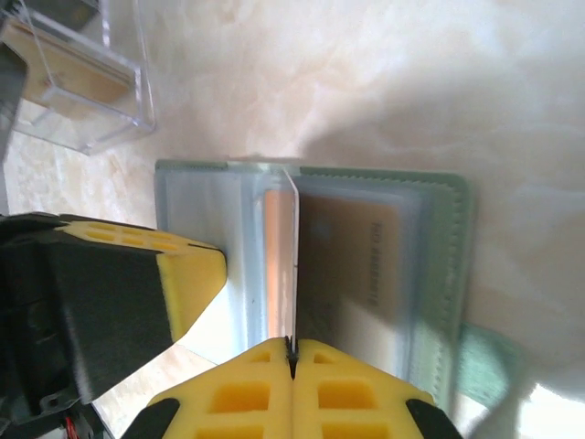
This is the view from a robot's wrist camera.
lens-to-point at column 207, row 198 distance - 16.7 centimeters.
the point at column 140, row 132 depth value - 21.0 centimeters.
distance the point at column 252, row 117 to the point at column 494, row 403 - 12.5 centimeters.
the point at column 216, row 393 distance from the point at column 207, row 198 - 11.1 centimeters.
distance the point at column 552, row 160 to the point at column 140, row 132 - 20.1 centimeters.
